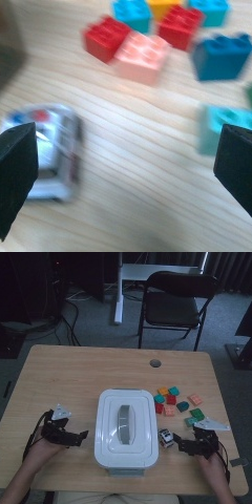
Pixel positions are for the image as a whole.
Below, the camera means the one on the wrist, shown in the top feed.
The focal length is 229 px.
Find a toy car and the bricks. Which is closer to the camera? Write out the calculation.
Toy car: at (48, 150), depth ≈ 11.0 cm
Bricks: at (217, 56), depth ≈ 15.6 cm
Depths: 11.0 < 15.6
Closer: toy car
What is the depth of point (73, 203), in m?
0.133
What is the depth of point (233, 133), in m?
0.079
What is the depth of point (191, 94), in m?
0.171
